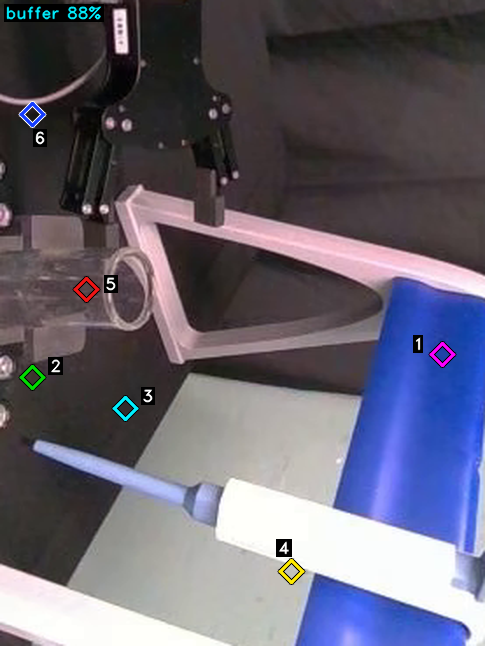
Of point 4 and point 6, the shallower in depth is point 6.
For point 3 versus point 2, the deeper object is point 3.
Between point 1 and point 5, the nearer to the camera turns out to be point 5.
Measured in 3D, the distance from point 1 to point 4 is nineteen inches.
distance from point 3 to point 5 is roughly seventeen inches
